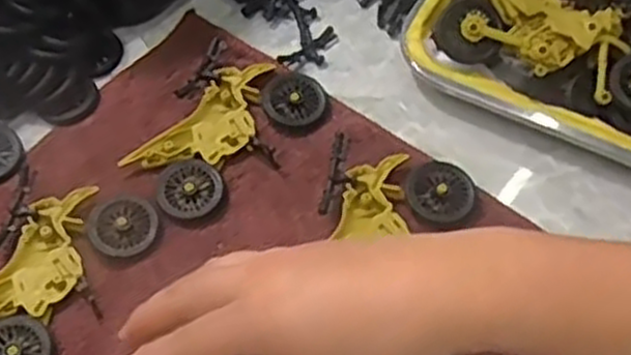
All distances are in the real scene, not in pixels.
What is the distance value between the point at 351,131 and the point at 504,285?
18.4cm

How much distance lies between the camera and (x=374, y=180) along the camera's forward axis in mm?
440

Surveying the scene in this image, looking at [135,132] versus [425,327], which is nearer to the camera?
[425,327]

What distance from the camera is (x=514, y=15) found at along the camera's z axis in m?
0.469

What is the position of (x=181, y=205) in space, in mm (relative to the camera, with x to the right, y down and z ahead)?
(-73, 15, 434)

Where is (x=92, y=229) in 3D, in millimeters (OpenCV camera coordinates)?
(-118, 27, 421)

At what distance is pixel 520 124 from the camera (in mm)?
473

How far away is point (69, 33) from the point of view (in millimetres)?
495

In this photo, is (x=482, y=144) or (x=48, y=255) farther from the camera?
(x=482, y=144)

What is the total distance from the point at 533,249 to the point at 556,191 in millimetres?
146

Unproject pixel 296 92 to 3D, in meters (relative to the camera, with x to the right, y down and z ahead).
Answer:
(-0.011, -0.050, 0.474)

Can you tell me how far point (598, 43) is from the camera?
0.474 m

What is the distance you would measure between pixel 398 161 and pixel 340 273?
0.469 ft

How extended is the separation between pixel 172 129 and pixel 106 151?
40 millimetres

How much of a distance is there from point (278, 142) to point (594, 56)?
191 millimetres

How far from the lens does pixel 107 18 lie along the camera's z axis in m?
0.520

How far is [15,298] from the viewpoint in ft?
1.309

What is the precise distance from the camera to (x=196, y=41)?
1.644 ft

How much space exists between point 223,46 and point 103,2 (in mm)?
89

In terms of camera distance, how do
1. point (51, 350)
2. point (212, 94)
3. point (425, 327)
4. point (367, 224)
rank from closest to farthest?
1. point (425, 327)
2. point (51, 350)
3. point (367, 224)
4. point (212, 94)

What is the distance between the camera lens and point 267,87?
0.476 metres

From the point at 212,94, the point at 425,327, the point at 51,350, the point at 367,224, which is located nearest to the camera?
the point at 425,327
